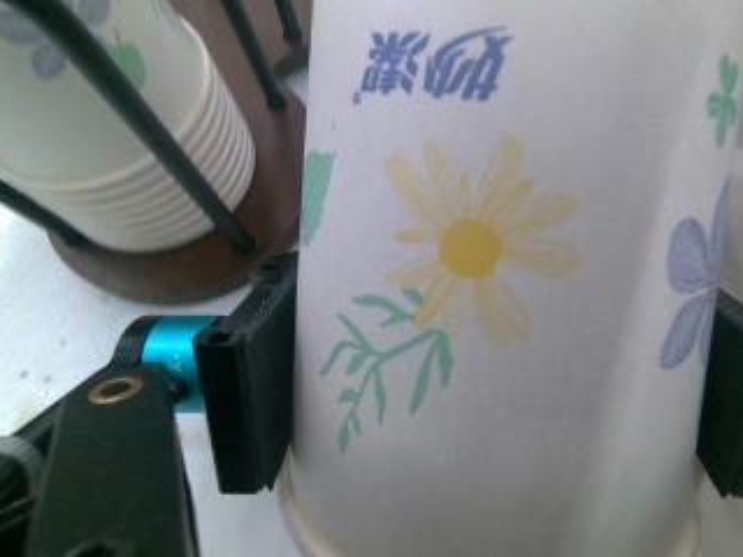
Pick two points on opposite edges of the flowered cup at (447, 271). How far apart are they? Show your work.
Physical span ≈ 4.5 cm
Opposite edges: (304, 261), (714, 290)
Span in pixels = √((714 − 304)² + (290 − 261)²) = 411 px
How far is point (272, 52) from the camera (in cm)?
21.8
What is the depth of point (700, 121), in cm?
4.7
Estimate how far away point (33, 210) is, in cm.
16.3
